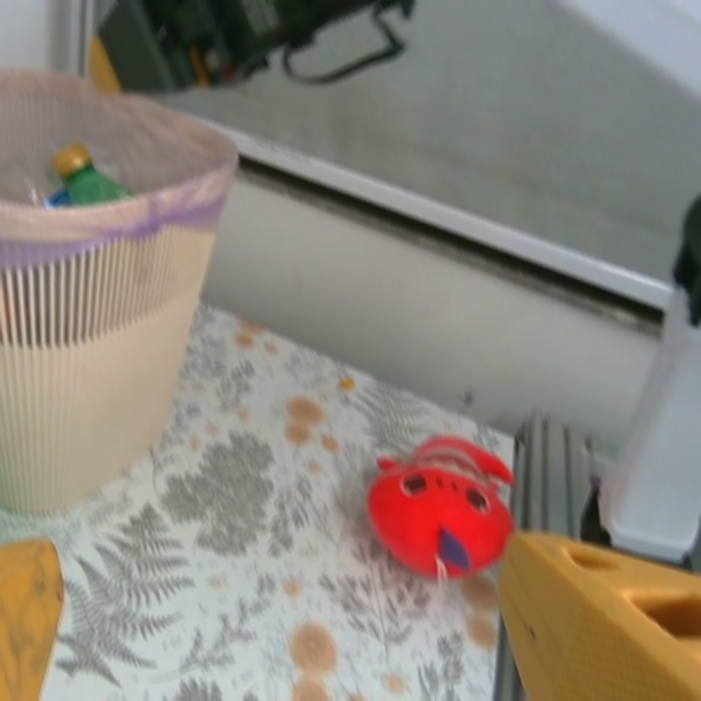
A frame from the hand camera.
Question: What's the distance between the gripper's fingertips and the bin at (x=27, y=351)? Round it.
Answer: About 0.33m

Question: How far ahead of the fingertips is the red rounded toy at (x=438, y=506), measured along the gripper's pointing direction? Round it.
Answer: About 0.32m

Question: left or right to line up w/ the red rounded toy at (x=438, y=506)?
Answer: Right

